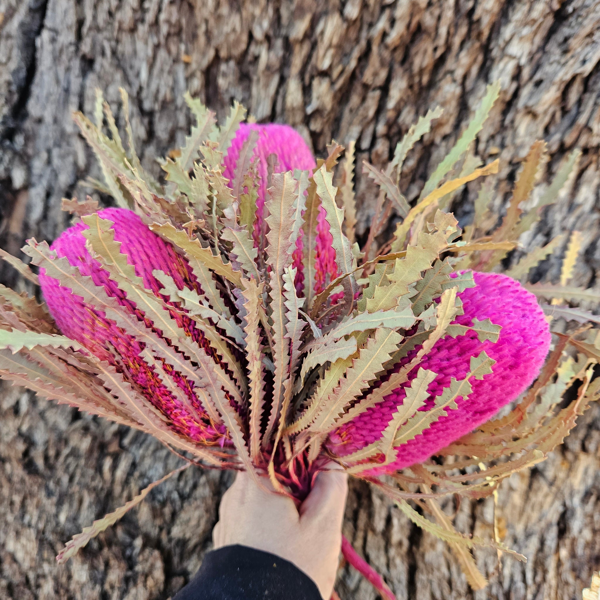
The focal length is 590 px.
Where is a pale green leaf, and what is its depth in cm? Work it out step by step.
Location: (463, 141)
Opposite edges: (421, 200), (499, 81)
Apparent size = √((499 − 421)² + (200 − 81)²) = 142 px
Real size ≈ 9.4 cm
Depth = focal length × real size ÷ apparent size = 590 × 9.4 ÷ 142 = 39.1 cm
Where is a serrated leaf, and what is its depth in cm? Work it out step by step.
Location: (277, 270)
Opposite edges: (265, 443), (282, 174)
Apparent size = √((282 − 265)² + (443 − 174)²) = 270 px
Real size ≈ 13.7 cm
Depth = focal length × real size ÷ apparent size = 590 × 13.7 ÷ 270 = 29.9 cm
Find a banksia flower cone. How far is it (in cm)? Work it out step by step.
Location: (454, 363)
Opposite edges: (337, 455), (537, 303)
Apparent size = √((537 − 337)² + (455 − 303)²) = 251 px
Real size ≈ 13.3 cm
Depth = focal length × real size ÷ apparent size = 590 × 13.3 ÷ 251 = 31.3 cm
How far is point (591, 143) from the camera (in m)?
0.483
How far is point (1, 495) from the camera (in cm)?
45.8
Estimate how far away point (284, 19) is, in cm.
48.6
